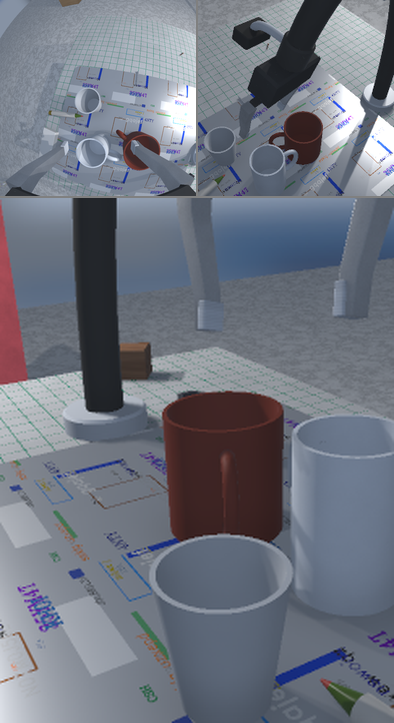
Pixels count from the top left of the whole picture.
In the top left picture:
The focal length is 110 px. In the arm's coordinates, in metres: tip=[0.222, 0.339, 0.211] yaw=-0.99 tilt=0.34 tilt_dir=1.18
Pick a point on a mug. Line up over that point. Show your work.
Mug: pixel (95, 151)
Going straight down, the gripper lands at: (110, 134)
Error right in the image ~ -0.046 m
Error up in the image ~ -0.055 m
Image right, in the arm's axes = (cos(yaw), sin(yaw)) = (cos(-0.99), sin(-0.99)) = (0.549, -0.836)
Image up, in the arm's axes = (-sin(yaw), cos(yaw)) = (0.836, 0.549)
Move = error right * image right + error up * image up = -0.046 * (0.549, -0.836) + (-0.055) * (0.836, 0.549) = (-0.071, 0.008) m
Goal = tip + move = (0.222, 0.339) + (-0.071, 0.008) = (0.151, 0.347) m
Length of the move = sqrt((-0.071)**2 + 0.008**2) = 0.071 m
Lined up before moving (within 0.02 m)? 0.071 >= 0.02, so no
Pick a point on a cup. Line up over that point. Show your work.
Cup: pixel (88, 100)
Going straight down, the gripper lands at: (110, 134)
Error right in the image ~ -0.067 m
Error up in the image ~ 0.105 m
Image right, in the arm's axes = (cos(yaw), sin(yaw)) = (cos(-0.99), sin(-0.99)) = (0.549, -0.836)
Image up, in the arm's axes = (-sin(yaw), cos(yaw)) = (0.836, 0.549)
Move = error right * image right + error up * image up = -0.067 * (0.549, -0.836) + 0.105 * (0.836, 0.549) = (0.051, 0.114) m
Goal = tip + move = (0.222, 0.339) + (0.051, 0.114) = (0.273, 0.453) m
Length of the move = sqrt(0.051**2 + 0.114**2) = 0.125 m
Lined up before moving (within 0.02 m)? 0.125 >= 0.02, so no
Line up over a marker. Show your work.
Marker: pixel (64, 114)
Going straight down, the gripper lands at: (110, 134)
Error right in the image ~ -0.147 m
Error up in the image ~ 0.062 m
Image right, in the arm's axes = (cos(yaw), sin(yaw)) = (cos(-0.99), sin(-0.99)) = (0.549, -0.836)
Image up, in the arm's axes = (-sin(yaw), cos(yaw)) = (0.836, 0.549)
Move = error right * image right + error up * image up = -0.147 * (0.549, -0.836) + 0.062 * (0.836, 0.549) = (-0.029, 0.157) m
Goal = tip + move = (0.222, 0.339) + (-0.029, 0.157) = (0.193, 0.496) m
Length of the move = sqrt((-0.029)**2 + 0.157**2) = 0.160 m
Lined up before moving (within 0.02 m)? 0.160 >= 0.02, so no
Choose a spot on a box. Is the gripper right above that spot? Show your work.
Box: pixel (48, 140)
Going straight down, the gripper lands at: (110, 134)
Error right in the image ~ -0.210 m
Error up in the image ~ -0.032 m
Image right, in the arm's axes = (cos(yaw), sin(yaw)) = (cos(-0.99), sin(-0.99)) = (0.549, -0.836)
Image up, in the arm's axes = (-sin(yaw), cos(yaw)) = (0.836, 0.549)
Move = error right * image right + error up * image up = -0.210 * (0.549, -0.836) + (-0.032) * (0.836, 0.549) = (-0.142, 0.158) m
Goal = tip + move = (0.222, 0.339) + (-0.142, 0.158) = (0.080, 0.497) m
Length of the move = sqrt((-0.142)**2 + 0.158**2) = 0.212 m
Lined up (within 0.02 m)? 0.212 >= 0.02, so no
